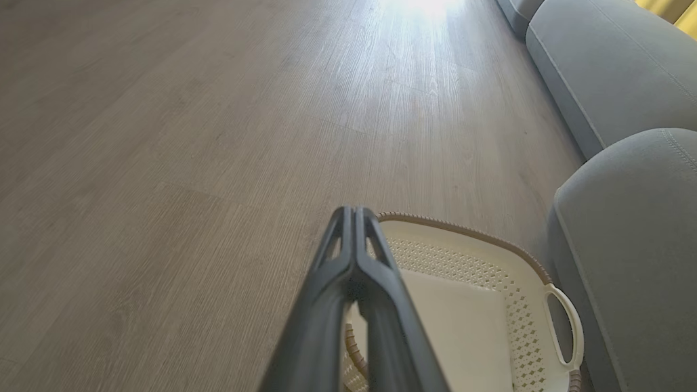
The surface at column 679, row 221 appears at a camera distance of 41.7 centimeters.
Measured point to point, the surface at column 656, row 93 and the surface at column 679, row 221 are 55.8 centimeters apart.
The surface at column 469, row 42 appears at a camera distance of 145.8 centimeters.
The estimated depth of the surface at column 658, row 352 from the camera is 39.7 centimeters.
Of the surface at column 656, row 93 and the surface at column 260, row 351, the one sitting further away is the surface at column 656, row 93.
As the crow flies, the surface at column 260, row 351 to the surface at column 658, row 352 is 52.0 centimeters.
